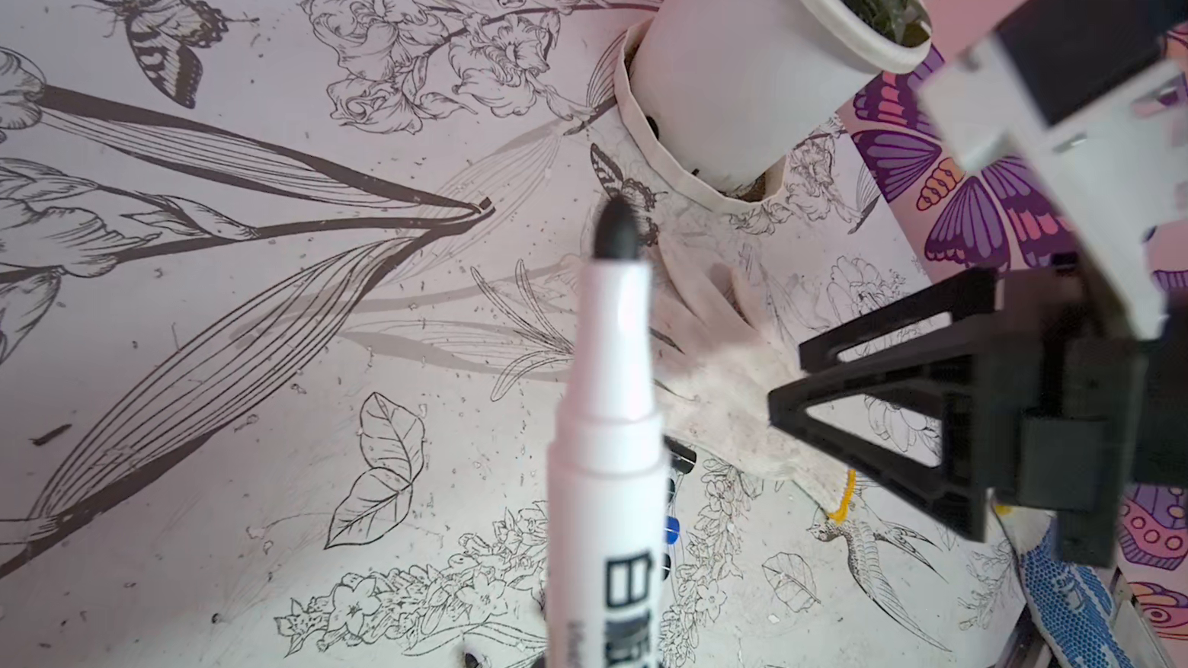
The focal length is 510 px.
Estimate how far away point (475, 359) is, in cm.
26.4
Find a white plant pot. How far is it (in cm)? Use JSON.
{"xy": [754, 57], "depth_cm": 30.7}
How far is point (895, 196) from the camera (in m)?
0.582
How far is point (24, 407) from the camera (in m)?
0.177
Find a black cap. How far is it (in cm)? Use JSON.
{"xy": [621, 225], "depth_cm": 5.4}
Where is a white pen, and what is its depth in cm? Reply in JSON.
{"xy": [616, 587], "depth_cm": 5.8}
